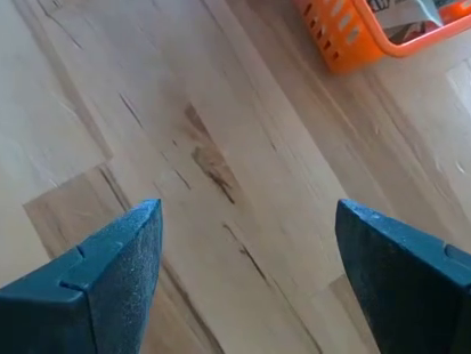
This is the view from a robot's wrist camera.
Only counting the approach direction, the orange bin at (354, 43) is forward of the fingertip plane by 6.5cm.
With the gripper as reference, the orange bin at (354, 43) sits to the right.
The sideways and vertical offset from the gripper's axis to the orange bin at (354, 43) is 4.6cm right and 4.3cm up.
